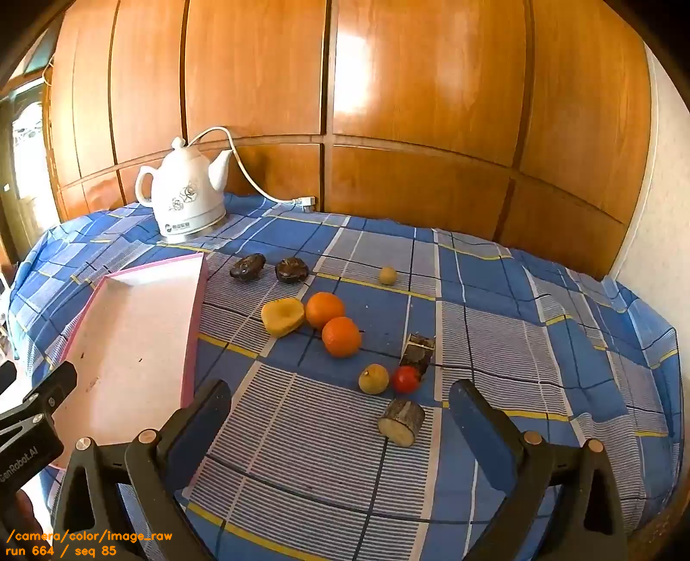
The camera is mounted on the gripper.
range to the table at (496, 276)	377 millimeters.
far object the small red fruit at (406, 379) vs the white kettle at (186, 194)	The white kettle.
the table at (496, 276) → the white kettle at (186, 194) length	543 millimeters.
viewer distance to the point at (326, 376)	234 millimeters.
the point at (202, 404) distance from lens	78 millimeters.
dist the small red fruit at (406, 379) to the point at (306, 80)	530 millimeters.
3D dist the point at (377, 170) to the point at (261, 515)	541 millimeters.
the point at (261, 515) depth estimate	133 millimeters.
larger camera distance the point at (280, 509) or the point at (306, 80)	The point at (306, 80).
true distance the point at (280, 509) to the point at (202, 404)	125 millimeters.
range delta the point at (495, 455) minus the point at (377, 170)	-406 millimeters.
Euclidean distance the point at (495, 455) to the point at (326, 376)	183 millimeters.
